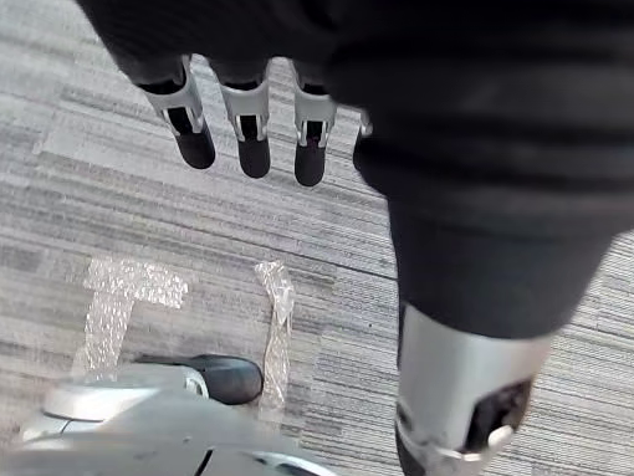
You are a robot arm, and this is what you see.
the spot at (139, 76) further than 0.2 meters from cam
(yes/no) no
